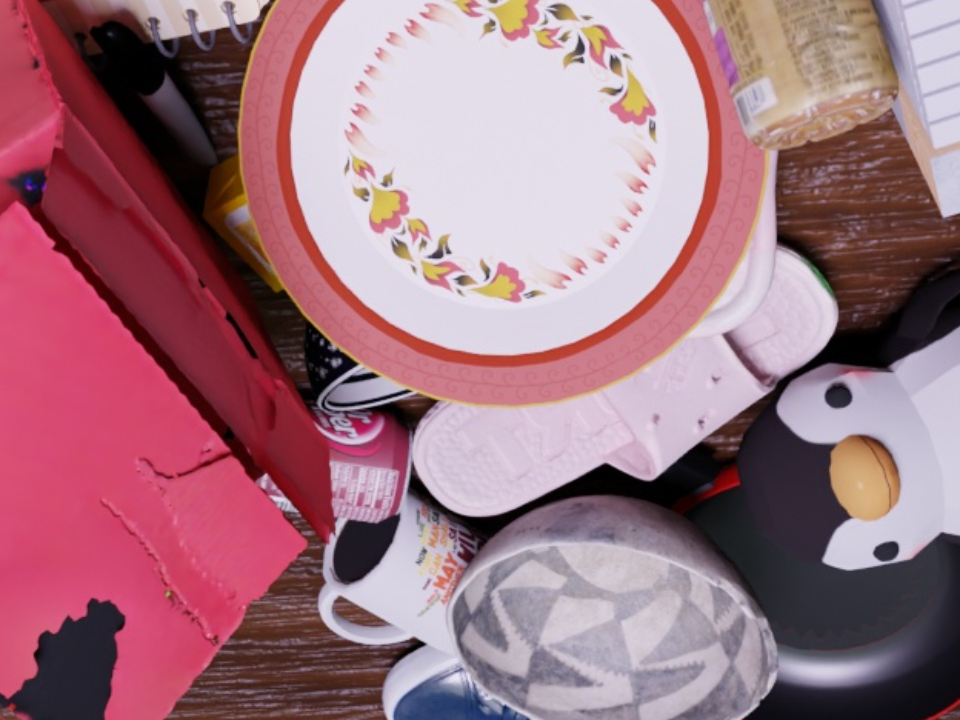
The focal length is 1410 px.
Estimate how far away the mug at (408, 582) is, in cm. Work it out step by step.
Opposite edges: (407, 493), (407, 640)
Physical size across the line of sight ≈ 9.0 cm
Size in the image = 640 - 493 = 147 px
Distance = focal length × physical size / size in the image = 1410 × 9.0 / 147 = 86.3 cm
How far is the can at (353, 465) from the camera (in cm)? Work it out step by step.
Opposite edges: (257, 478), (408, 478)
Physical size across the line of sight ≈ 8.5 cm
Size in the image = 408 - 257 = 151 px
Distance = focal length × physical size / size in the image = 1410 × 8.5 / 151 = 79.4 cm
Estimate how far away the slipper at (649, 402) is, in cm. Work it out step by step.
Opposite edges: (430, 493), (836, 309)
Physical size across the line of sight ≈ 23.1 cm
Size in the image = √((836 - 430)² + (493 - 309)²) = 446 px
Distance = focal length × physical size / size in the image = 1410 × 23.1 / 446 = 73.0 cm
